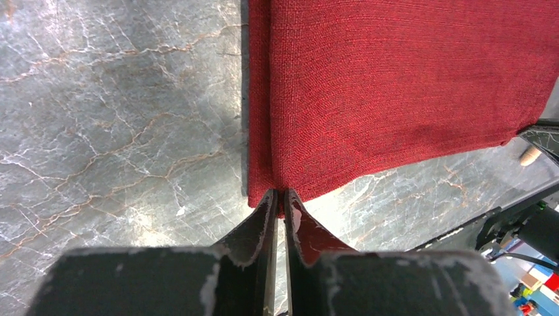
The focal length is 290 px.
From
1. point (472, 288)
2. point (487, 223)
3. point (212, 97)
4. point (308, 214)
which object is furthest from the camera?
point (487, 223)

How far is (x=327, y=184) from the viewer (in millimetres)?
178

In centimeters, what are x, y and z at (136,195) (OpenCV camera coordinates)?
(-7.3, 1.8, 14.1)

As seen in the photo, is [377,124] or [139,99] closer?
[139,99]

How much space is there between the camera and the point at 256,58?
13.0 cm

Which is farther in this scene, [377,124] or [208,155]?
[377,124]

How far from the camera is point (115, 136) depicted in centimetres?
12.2

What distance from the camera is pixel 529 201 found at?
1.367ft

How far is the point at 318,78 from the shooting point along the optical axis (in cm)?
14.4

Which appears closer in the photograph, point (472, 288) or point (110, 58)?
point (472, 288)

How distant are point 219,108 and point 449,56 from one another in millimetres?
152

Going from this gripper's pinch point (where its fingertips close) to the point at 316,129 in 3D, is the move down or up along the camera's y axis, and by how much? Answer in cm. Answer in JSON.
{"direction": "up", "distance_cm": 3.5}

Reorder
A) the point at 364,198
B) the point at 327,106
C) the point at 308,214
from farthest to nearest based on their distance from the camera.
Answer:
the point at 364,198 > the point at 327,106 > the point at 308,214

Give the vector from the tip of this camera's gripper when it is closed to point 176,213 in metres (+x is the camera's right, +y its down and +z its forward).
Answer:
(-0.057, 0.012, 0.008)

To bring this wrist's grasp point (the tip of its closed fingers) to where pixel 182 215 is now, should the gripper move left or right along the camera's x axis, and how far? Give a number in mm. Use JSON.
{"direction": "left", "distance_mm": 55}

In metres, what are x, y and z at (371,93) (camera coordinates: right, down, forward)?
(0.051, -0.039, 0.167)

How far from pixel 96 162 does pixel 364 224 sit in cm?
20.6

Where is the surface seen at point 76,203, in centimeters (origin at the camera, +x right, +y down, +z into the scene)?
(-9.5, 2.1, 13.0)

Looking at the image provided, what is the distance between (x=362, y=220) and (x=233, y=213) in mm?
123

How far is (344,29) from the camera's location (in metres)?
0.139

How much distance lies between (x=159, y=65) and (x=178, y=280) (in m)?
0.106

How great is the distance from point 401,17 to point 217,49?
0.101 m

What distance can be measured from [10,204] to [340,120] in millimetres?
159

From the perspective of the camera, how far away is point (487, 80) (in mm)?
213

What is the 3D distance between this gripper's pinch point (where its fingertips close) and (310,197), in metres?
0.032

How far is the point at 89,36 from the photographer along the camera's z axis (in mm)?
101

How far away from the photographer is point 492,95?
8.83 inches
